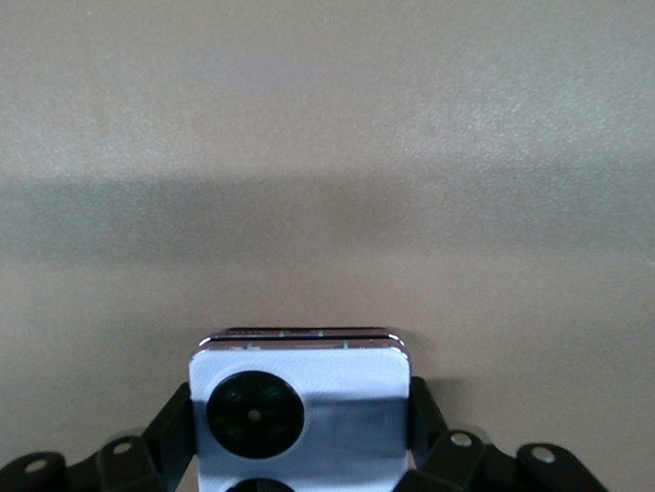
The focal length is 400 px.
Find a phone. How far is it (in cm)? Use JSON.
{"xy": [301, 407], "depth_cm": 12.7}
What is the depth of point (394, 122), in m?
0.131
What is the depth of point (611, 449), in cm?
14.6
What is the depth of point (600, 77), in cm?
12.5
